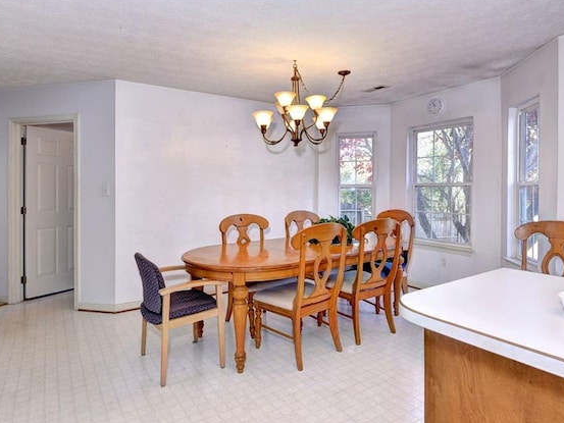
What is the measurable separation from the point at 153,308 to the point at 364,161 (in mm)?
3533

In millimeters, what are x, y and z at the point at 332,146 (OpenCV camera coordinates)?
(702, -902, 5114)

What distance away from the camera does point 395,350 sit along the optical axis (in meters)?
2.85

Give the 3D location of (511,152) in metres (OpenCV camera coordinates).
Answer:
(2.21, -0.57, 3.58)

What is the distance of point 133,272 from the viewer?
3853 millimetres

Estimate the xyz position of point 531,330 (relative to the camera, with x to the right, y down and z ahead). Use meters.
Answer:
(0.67, 0.32, 0.99)

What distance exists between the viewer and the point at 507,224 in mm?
3648

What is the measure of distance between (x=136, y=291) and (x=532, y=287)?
3.57 meters

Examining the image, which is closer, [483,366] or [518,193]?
[483,366]

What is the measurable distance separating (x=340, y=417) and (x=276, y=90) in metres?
3.25

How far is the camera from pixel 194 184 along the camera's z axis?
4.21 meters

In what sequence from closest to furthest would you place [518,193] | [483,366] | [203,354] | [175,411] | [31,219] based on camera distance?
[483,366], [175,411], [203,354], [518,193], [31,219]

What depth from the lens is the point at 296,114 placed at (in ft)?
9.23

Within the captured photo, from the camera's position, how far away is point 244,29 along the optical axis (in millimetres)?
2495

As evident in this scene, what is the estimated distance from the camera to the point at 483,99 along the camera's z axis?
3.87 m

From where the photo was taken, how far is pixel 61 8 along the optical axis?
2.21m

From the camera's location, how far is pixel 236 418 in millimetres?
2008

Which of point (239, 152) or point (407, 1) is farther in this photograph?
point (239, 152)

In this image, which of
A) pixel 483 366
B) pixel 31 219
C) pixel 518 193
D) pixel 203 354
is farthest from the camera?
pixel 31 219

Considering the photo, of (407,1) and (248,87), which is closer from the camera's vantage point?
(407,1)

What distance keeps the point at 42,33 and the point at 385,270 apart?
10.7 feet

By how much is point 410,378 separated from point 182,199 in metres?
2.88

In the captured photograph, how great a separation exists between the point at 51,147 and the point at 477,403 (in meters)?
4.89
